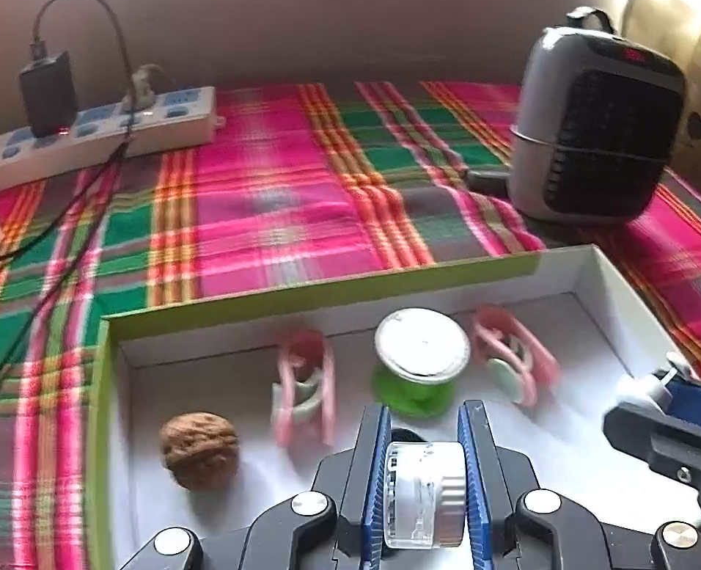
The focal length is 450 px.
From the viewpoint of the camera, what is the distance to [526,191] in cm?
27.0

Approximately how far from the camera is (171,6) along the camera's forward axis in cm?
39.9

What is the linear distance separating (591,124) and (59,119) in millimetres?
415

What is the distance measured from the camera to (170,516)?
0.146 meters

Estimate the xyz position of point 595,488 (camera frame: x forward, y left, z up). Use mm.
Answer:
(156, -100, -86)

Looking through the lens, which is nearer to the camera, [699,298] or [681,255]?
[699,298]

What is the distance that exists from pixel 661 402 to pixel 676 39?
68.5cm

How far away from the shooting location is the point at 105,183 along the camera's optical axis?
0.307 m

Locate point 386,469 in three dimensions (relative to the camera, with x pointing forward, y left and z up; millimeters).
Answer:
(97, -7, -42)

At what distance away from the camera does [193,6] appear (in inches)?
15.99

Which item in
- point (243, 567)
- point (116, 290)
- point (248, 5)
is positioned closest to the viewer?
point (243, 567)

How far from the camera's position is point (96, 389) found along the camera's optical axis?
147 mm

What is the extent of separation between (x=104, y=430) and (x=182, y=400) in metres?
0.044

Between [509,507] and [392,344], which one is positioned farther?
[392,344]

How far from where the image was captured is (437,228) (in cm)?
27.8

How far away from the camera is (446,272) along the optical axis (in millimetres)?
200

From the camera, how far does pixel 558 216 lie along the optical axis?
0.274 meters

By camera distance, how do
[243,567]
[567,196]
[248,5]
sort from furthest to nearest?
1. [248,5]
2. [567,196]
3. [243,567]

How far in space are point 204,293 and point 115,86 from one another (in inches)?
14.40

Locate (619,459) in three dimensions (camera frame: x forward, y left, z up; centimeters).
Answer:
(16.4, -11.7, -7.8)

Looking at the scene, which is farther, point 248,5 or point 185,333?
point 248,5

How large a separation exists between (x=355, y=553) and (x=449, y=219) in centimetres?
24.1

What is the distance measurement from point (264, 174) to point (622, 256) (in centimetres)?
25.8
